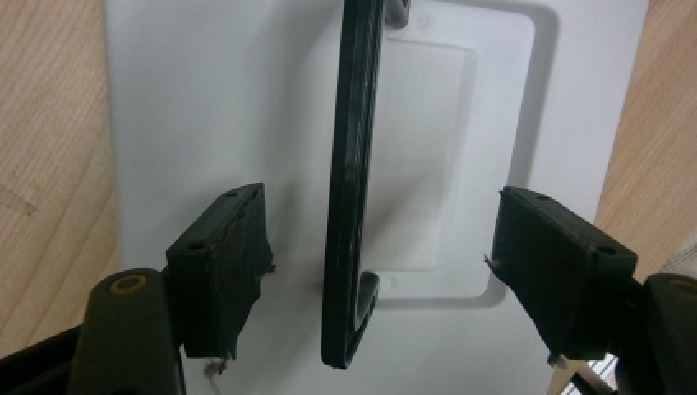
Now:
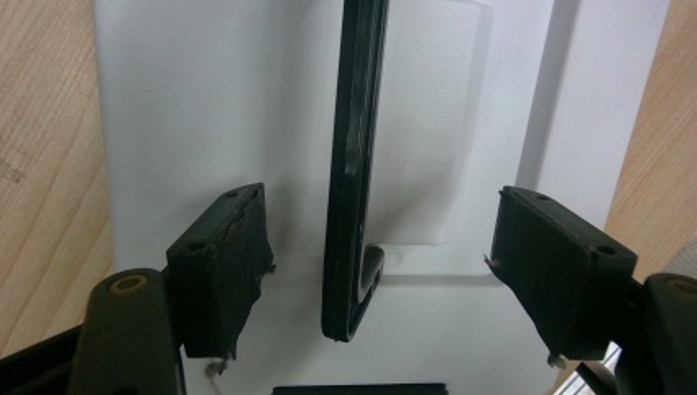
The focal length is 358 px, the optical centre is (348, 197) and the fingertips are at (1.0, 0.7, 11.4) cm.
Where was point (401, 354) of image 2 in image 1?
[398, 373]
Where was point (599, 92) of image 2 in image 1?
[577, 124]
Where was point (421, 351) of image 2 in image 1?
[417, 369]
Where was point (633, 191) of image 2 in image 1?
[615, 213]
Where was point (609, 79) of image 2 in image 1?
[586, 112]
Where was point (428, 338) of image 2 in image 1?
[423, 356]
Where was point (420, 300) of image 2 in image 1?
[414, 320]
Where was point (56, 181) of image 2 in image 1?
[66, 214]
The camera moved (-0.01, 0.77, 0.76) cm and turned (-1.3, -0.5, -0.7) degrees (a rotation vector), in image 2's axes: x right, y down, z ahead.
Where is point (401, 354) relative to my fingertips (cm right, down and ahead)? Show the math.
Match in image 1: (398, 373)
Lens distortion: small
Corrected for the turn = (398, 373) rotated by (1.3, 0.5, 0.7) degrees = (399, 364)
Shift in y = 364 − 354 = 10 px
Pixels from centre = 364 − 197 = 167 px
Depth = (focal length × move down − pixels from centre × move ahead) ÷ shift = (358 × 0.77 − 167 × 0.76) ÷ 10 = (275.66 − 126.92) ÷ 10 = 148.74 ÷ 10 = 14.9 cm
Right of the camera = (x − centre x) × depth ÷ focal length = (401 − 348) × 14.9 ÷ 358 = 2.2 cm
Down from the camera = (y − centre y) × depth ÷ focal length = (354 − 197) × 14.9 ÷ 358 = 6.5 cm
From the fingertips = (right, down, depth) − fingertips = (2.2, 6.5, 14.9) − (1.0, 0.7, 11.4) = (1.2, 5.8, 3.5) cm
Between the fingers? no
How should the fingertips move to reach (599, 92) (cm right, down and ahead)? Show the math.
Match in image 1: (577, 124)
Lens distortion: small
Corrected for the turn = (577, 124) rotated by (1.3, 0.5, 0.7) degrees = (583, 118)
Shift in y = 118 − 92 = 26 px
Pixels from centre = 118 − 197 = -79 px
Depth = (focal length × move down − pixels from centre × move ahead) ÷ shift = (358 × 0.77 − (-79) × 0.76) ÷ 26 = (275.66 − (-60.04)) ÷ 26 = 335.7 ÷ 26 = 12.9 cm
Right of the camera = (x − centre x) × depth ÷ focal length = (599 − 348) × 12.9 ÷ 358 = 9.0 cm
Down from the camera = (y − centre y) × depth ÷ focal length = (92 − 197) × 12.9 ÷ 358 = -3.8 cm
From the fingertips = (right, down, depth) − fingertips = (9.0, -3.8, 12.9) − (1.0, 0.7, 11.4) = (8.0, -4.5, 1.5) cm
Between the fingers? no
